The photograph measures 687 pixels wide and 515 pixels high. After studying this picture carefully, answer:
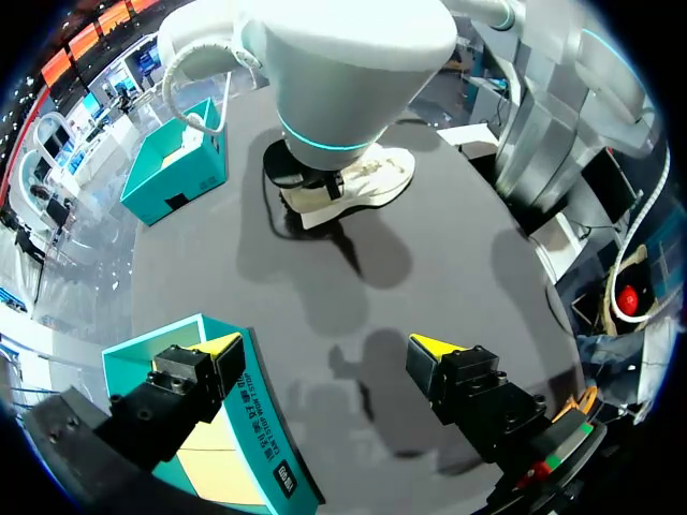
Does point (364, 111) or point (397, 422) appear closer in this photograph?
point (364, 111)

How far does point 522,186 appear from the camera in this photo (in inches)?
22.87

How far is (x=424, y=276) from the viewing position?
381 mm

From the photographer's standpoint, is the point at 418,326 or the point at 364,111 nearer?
the point at 364,111

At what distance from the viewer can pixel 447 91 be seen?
2.097m

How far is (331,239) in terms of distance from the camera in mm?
430

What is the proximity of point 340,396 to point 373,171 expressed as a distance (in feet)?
1.280

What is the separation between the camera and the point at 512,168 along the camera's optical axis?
576 mm

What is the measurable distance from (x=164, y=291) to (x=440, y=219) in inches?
25.11

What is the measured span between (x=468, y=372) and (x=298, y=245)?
39.3 cm

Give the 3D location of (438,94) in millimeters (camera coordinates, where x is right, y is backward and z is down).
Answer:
(1250, -2049, -1983)

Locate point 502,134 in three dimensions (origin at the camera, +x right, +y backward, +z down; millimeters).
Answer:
(655, -616, -481)

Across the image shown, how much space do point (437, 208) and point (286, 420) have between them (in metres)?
0.495

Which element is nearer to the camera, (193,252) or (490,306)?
(490,306)

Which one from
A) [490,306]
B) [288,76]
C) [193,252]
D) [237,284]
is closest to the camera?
[288,76]

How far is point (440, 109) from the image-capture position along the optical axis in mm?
1884

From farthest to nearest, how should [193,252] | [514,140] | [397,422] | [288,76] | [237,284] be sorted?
[514,140] > [193,252] > [237,284] > [397,422] > [288,76]

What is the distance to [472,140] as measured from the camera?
2.727ft

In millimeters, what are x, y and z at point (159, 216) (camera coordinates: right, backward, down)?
(-514, -506, -118)

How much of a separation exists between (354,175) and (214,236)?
13.28 inches

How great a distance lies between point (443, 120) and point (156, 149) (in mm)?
2338

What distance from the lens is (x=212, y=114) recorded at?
0.543 meters

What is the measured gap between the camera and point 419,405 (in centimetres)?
29.2
